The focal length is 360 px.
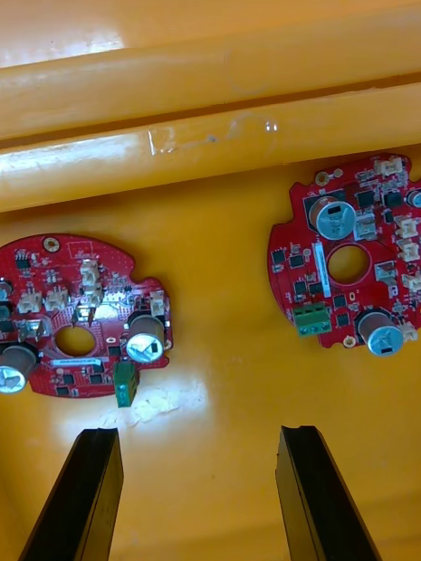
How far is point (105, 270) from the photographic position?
152 mm

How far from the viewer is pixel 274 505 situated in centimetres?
23.1

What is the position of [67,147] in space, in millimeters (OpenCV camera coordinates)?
(-35, -33, 85)

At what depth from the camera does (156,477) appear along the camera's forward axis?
0.212 meters

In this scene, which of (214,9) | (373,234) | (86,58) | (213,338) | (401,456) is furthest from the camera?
(401,456)

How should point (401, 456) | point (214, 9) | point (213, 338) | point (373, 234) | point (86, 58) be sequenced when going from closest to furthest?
1. point (86, 58)
2. point (214, 9)
3. point (373, 234)
4. point (213, 338)
5. point (401, 456)

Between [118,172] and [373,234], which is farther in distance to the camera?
[373,234]

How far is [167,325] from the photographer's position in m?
0.168

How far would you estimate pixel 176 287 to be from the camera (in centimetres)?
17.2

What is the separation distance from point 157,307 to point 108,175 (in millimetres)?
80

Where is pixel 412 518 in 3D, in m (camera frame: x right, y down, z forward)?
(0.137, 0.161, 0.247)

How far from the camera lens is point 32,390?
0.184 metres

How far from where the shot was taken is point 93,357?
0.174 metres

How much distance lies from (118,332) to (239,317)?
0.060 metres

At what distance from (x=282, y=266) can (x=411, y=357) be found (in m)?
0.095

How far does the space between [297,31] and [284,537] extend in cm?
28.3

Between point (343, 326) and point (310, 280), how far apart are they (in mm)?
30

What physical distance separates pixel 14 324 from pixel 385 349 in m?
0.171

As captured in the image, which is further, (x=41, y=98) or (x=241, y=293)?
(x=241, y=293)

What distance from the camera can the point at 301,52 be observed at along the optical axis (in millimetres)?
85

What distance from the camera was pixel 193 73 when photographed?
0.273 feet

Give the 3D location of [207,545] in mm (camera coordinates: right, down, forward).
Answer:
(-2, 175, 238)
